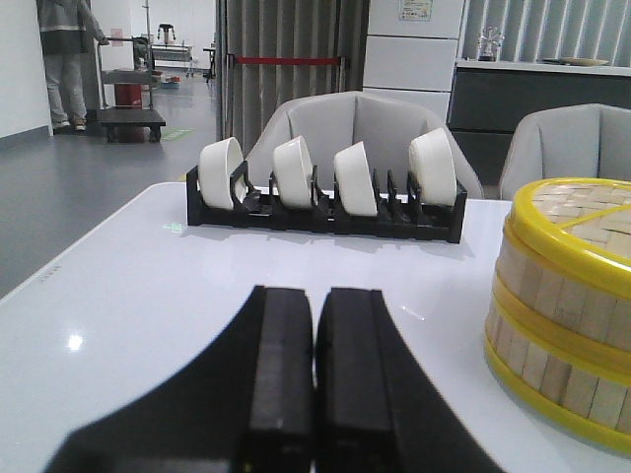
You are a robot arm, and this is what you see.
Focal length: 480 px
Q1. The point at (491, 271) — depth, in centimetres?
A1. 62.0 cm

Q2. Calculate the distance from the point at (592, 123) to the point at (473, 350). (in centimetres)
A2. 83.1 cm

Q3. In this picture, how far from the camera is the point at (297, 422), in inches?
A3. 3.0 in

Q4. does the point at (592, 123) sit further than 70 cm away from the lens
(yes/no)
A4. yes

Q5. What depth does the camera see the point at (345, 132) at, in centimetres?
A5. 106.0 cm

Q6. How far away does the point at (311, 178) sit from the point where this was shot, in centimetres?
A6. 76.9 cm

